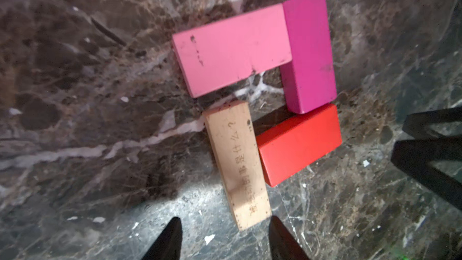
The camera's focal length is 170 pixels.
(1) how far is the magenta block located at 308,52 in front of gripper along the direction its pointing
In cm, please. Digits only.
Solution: 4.7
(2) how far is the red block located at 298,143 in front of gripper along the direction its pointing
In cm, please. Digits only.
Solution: 3.3
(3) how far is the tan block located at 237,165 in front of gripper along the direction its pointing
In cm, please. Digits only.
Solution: 2.0
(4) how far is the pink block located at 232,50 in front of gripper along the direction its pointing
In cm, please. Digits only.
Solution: 3.3
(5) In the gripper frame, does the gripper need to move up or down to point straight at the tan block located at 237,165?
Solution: up
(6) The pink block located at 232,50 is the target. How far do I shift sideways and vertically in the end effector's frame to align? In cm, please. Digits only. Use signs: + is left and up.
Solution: -0.4, 8.1
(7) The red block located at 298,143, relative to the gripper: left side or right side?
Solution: right
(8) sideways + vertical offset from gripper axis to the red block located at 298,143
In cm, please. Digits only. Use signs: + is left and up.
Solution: -4.9, 2.9
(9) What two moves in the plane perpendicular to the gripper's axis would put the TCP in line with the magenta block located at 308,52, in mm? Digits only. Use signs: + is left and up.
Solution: -50, 79
